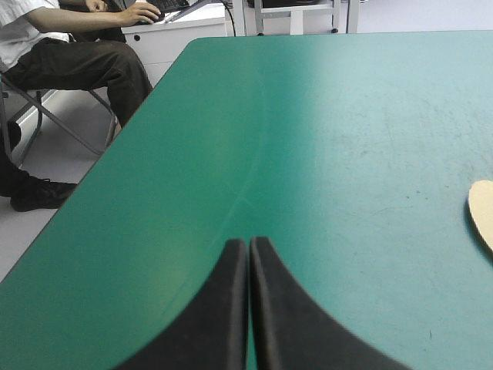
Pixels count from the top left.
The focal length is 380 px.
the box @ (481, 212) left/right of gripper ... Right
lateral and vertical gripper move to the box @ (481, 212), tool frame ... 21 cm right and 9 cm down
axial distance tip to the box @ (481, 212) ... 21 cm
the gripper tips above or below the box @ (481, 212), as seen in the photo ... Below
